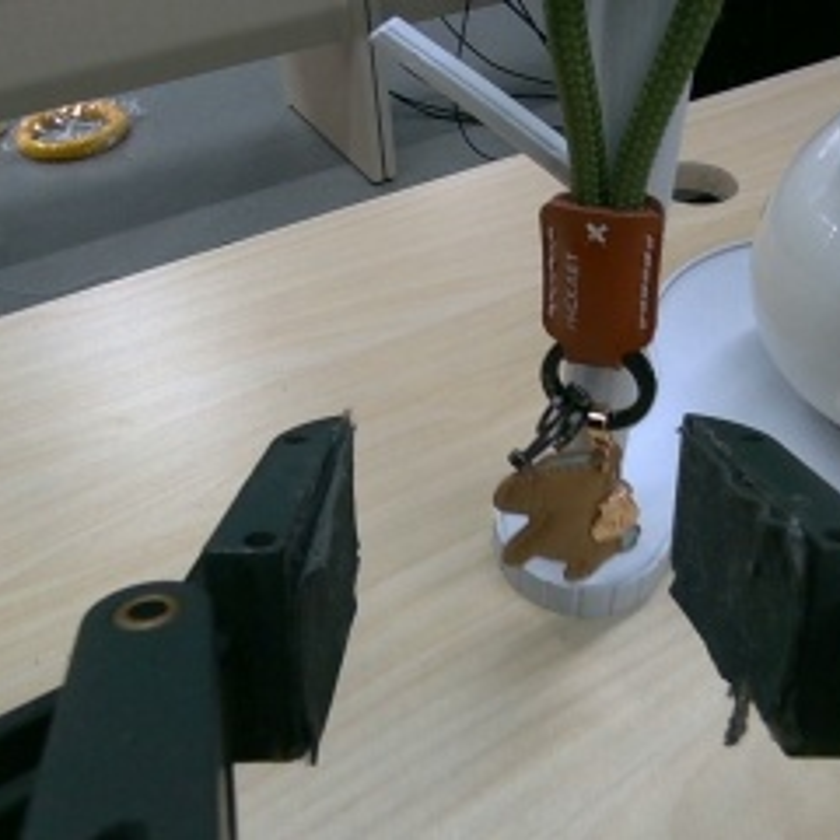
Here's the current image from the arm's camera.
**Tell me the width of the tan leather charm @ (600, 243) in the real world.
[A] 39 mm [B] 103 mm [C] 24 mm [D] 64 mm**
C

